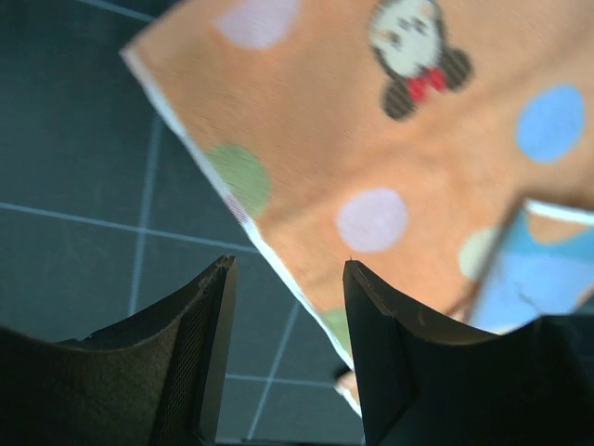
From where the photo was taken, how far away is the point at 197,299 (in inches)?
4.00

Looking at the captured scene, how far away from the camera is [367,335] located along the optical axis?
10.5 cm

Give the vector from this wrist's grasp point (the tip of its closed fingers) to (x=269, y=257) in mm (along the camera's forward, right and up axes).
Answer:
(78, -14, -2)

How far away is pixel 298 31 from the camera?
0.176m

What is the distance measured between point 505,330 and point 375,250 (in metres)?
0.119

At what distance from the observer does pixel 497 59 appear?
0.195 metres

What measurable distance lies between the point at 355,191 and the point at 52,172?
0.541 ft

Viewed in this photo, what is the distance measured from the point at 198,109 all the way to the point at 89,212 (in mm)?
84

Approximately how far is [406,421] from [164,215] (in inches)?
6.73

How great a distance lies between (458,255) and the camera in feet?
0.815

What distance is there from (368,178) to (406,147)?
2.8cm

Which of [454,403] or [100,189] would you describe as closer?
[454,403]

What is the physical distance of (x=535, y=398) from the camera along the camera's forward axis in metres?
0.038

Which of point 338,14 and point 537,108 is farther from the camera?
point 537,108

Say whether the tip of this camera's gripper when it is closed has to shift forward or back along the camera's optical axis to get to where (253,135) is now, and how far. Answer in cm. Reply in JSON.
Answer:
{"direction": "forward", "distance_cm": 4.5}

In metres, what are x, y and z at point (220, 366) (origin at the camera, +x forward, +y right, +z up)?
(0.119, -0.025, -0.047)

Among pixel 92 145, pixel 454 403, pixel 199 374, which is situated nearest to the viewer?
pixel 454 403

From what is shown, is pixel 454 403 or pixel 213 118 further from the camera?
pixel 213 118

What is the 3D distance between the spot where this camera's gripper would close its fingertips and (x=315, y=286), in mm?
97

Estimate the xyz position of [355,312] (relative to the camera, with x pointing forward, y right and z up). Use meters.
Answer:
(0.123, 0.019, -0.030)

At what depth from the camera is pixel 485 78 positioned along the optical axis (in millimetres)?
199

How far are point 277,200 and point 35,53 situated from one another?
0.134 metres

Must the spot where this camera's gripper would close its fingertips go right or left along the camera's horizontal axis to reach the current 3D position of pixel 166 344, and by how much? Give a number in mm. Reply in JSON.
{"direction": "left", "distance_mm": 22}

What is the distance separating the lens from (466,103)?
0.667 feet

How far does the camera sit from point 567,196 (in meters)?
0.240

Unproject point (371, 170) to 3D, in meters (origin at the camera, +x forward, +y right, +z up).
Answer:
(0.213, 0.043, 0.032)

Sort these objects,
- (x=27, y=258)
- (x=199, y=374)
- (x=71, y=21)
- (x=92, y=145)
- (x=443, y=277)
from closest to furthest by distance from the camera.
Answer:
(x=199, y=374)
(x=71, y=21)
(x=92, y=145)
(x=27, y=258)
(x=443, y=277)
